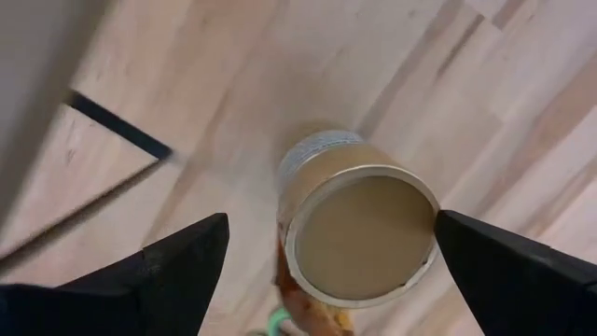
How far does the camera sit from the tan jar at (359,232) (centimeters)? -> 10.5 centimeters
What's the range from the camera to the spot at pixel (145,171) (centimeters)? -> 21.1 centimeters
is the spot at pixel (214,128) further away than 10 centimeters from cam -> Yes
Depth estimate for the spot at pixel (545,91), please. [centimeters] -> 20.1 centimeters
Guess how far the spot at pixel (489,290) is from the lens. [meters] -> 0.079 meters
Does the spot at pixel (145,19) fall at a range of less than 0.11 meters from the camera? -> No
